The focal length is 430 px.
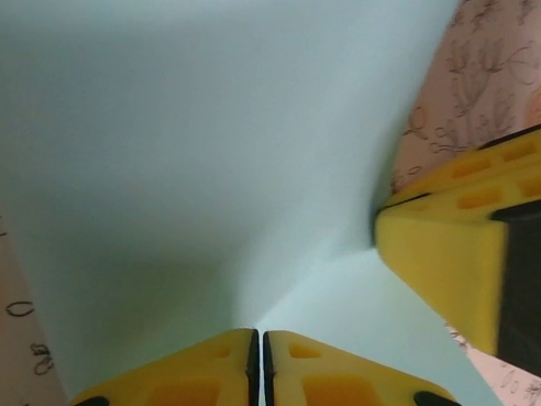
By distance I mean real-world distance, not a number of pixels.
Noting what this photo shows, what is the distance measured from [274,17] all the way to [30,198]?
62mm

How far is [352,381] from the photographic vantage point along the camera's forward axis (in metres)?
0.071

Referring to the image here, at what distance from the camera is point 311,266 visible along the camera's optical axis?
113mm

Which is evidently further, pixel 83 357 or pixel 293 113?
pixel 293 113

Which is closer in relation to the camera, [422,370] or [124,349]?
[124,349]

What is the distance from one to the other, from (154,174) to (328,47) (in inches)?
2.12

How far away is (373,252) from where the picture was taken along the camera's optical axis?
12.8cm

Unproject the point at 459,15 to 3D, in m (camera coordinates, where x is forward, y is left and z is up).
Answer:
(0.136, -0.060, 0.060)

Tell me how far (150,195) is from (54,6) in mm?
36

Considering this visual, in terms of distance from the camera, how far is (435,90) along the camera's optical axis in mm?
135

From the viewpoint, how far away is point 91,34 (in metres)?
0.071

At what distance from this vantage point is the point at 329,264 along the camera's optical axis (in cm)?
11.8

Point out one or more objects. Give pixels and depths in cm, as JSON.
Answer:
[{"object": "pale sheet", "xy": [206, 114], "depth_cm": 8.7}]

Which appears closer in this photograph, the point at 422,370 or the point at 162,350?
the point at 162,350

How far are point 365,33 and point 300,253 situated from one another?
0.197 ft

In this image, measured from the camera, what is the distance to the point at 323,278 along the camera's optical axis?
0.384 ft

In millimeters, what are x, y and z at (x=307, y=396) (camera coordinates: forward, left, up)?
(69, -6, -31)

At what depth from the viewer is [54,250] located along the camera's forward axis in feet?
0.242
